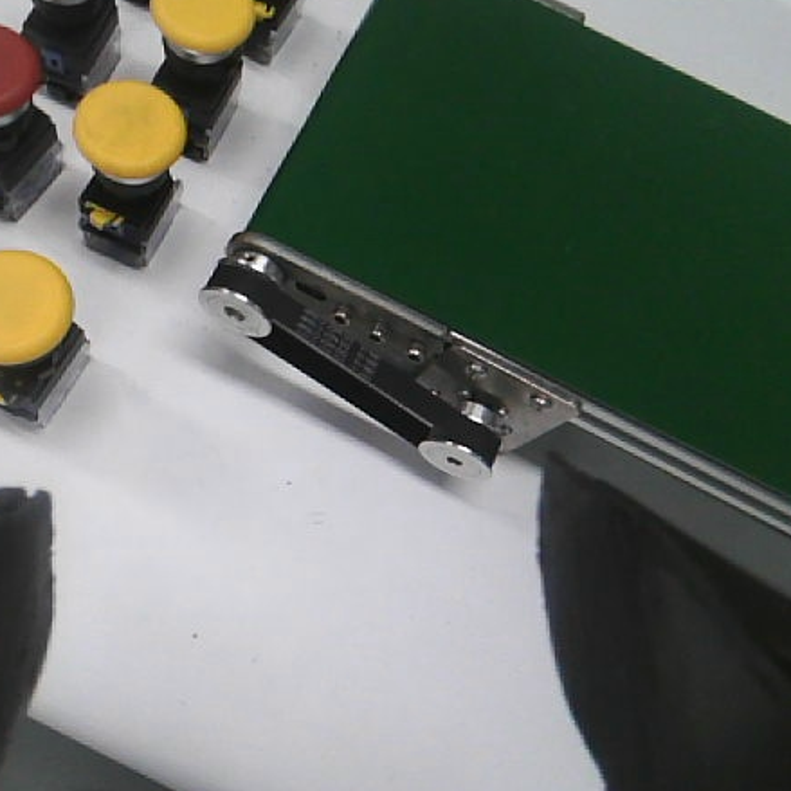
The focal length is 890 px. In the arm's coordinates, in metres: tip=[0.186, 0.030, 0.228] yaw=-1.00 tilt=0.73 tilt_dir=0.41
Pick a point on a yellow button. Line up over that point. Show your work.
Yellow button: at (9, 305)
Where the gripper would land: (179, 643)
Error right in the picture ≈ -0.064 m
Error up in the picture ≈ 0.096 m
Picture right, in the arm's axes = (cos(yaw), sin(yaw)) = (cos(-1.00), sin(-1.00)) = (0.540, -0.841)
Picture up, in the arm's axes = (-sin(yaw), cos(yaw)) = (0.841, 0.540)
Move = error right * picture right + error up * picture up = -0.064 * (0.540, -0.841) + 0.096 * (0.841, 0.540) = (0.046, 0.106) m
Goal = tip + move = (0.186, 0.030) + (0.046, 0.106) = (0.232, 0.136) m
Length of the move = sqrt(0.046^2 + 0.106^2) = 0.116 m
Already lined up (within 0.02 m)? 0.116 >= 0.02, so no
